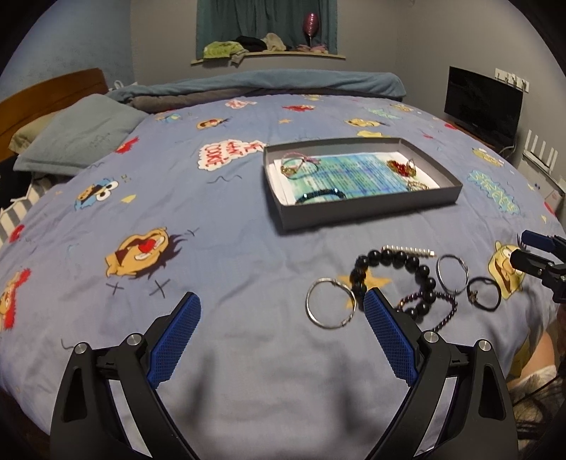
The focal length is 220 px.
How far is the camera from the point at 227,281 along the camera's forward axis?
192 mm

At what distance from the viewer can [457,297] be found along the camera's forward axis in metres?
0.167

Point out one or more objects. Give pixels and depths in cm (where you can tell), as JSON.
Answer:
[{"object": "grey tray", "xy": [371, 209], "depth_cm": 24.7}, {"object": "bead bracelet", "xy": [396, 279]}, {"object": "bed", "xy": [247, 219], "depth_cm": 26.6}, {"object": "black band", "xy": [485, 292]}]

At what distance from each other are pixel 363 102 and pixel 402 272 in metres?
1.021

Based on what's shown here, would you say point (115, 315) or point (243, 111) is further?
point (243, 111)

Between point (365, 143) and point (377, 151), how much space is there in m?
0.034

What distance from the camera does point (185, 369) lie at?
13.3 centimetres

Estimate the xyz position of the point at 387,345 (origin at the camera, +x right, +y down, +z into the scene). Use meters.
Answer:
(0.045, 0.049, 0.078)

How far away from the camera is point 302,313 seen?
17.3 cm

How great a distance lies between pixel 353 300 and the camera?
18.0 centimetres

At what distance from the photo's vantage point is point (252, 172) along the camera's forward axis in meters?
0.354

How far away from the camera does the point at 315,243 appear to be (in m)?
0.230

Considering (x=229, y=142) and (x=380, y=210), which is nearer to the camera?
(x=380, y=210)

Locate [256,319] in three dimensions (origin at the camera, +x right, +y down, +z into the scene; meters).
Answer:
(-0.022, 0.070, 0.167)

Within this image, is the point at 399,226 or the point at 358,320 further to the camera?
the point at 399,226

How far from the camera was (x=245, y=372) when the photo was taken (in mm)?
137

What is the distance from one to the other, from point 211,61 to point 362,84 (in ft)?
5.175

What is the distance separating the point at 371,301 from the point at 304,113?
0.723 meters
